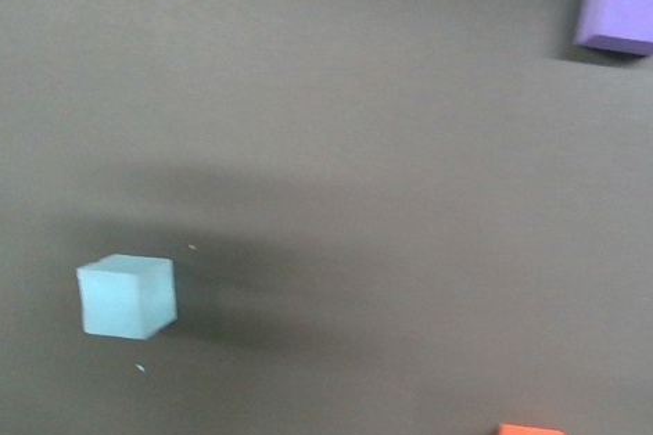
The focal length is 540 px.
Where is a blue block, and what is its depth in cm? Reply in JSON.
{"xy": [126, 295], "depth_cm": 47.7}
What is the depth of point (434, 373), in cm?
53.2
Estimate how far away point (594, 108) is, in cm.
44.8
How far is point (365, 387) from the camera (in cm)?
54.4
